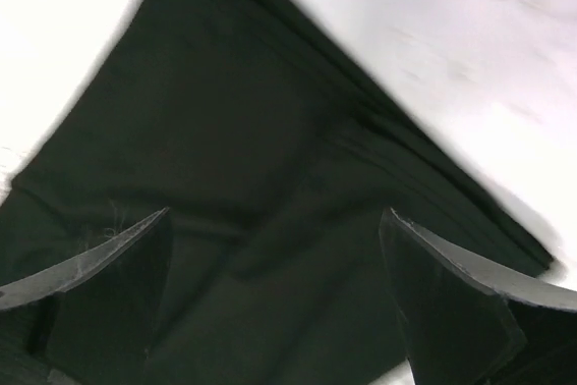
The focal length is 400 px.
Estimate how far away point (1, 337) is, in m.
0.058
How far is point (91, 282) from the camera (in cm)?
8.5
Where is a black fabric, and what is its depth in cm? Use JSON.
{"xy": [225, 114], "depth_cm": 23.5}
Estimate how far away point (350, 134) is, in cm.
21.1
